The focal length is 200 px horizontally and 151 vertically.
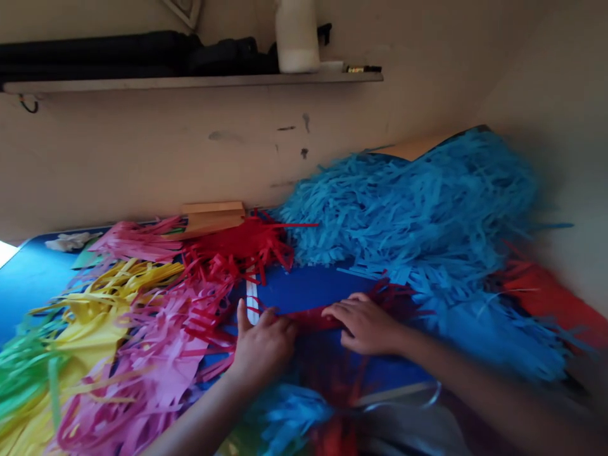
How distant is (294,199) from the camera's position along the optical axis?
0.510 m

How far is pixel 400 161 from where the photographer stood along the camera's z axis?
42.7 cm

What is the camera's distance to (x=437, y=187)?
34.5 centimetres

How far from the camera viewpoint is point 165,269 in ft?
1.536

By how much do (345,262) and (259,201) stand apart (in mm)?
360

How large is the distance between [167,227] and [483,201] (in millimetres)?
752

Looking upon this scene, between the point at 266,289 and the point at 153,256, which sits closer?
the point at 266,289

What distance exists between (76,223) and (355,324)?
826 mm

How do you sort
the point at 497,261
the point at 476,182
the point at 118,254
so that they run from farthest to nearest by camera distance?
the point at 118,254 > the point at 497,261 > the point at 476,182

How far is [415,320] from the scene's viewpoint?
1.195 ft

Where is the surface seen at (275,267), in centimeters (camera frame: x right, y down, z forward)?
(-7.0, 12.5, 48.1)

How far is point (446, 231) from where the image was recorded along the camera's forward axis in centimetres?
40.6

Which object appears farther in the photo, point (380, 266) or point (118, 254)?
point (118, 254)

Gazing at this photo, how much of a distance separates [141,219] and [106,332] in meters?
0.407

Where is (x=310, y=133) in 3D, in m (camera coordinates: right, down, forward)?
(0.016, -0.297, 0.473)

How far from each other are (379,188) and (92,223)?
810 mm

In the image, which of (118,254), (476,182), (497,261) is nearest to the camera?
(476,182)

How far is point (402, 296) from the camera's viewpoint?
410 millimetres

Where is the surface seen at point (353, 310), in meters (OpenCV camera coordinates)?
(0.082, 0.182, 0.332)

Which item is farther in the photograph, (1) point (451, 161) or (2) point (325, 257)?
(2) point (325, 257)

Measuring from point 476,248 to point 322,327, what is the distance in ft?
1.182

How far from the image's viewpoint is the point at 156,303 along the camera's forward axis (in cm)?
40.3

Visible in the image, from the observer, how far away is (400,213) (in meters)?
0.410
